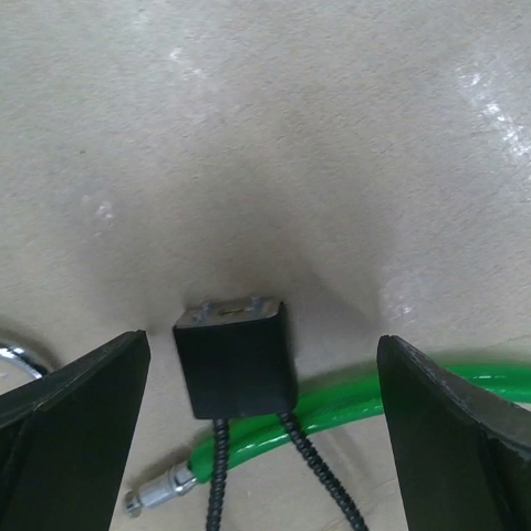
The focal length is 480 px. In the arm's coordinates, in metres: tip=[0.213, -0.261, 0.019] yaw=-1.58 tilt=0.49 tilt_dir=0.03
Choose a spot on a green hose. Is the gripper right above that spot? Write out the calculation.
Green hose: pixel (340, 404)
Where the gripper would land: (261, 347)
Offset right in the picture: about 0.026 m
Offset up in the picture: about -0.025 m
Picture right, in the arm's axes = (cos(yaw), sin(yaw)) = (cos(-1.58), sin(-1.58)) = (-0.009, -1.000)
Picture up, in the arm's axes = (-sin(yaw), cos(yaw)) = (1.000, -0.009)
Move = offset right * picture right + offset up * picture up = 0.026 * (-0.009, -1.000) + (-0.025) * (1.000, -0.009) = (-0.025, -0.026) m
New position = tip + move = (0.213, -0.261) + (-0.025, -0.026) = (0.188, -0.287) m
Length of the move = sqrt((-0.025)^2 + (-0.026)^2) = 0.036 m
Lined up (within 0.02 m)? 0.036 >= 0.02, so no
